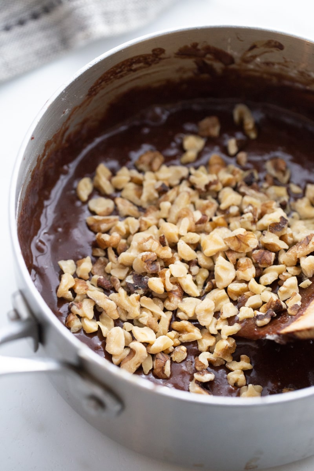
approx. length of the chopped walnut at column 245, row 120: 2 centimetres
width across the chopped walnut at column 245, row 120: 1 centimetre
